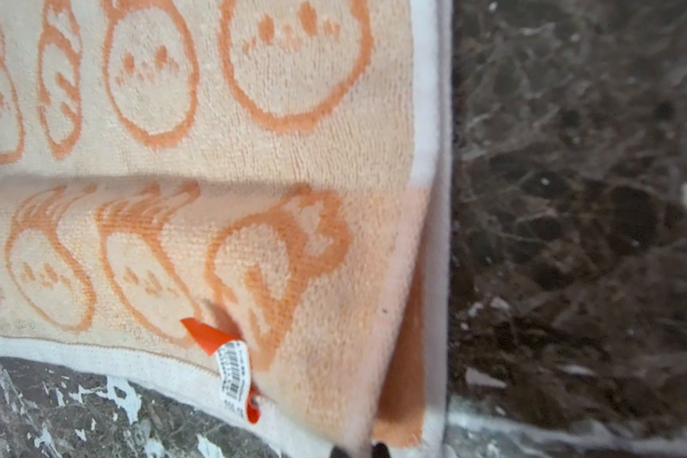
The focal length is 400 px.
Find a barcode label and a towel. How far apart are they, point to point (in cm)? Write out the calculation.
Barcode label: at (234, 353), depth ≈ 11.7 cm
Towel: at (189, 41), depth ≈ 12.3 cm
Difference in the image plane ≈ 8.9 cm
Depth difference = 12.3 − 11.7 = 0.6 cm
Distance = √(difference in the image plane² + depth difference²) = √(8.9² + 0.6²) = 8.9 cm
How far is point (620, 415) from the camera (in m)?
0.091
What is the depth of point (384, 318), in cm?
9.9
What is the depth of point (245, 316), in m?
0.112
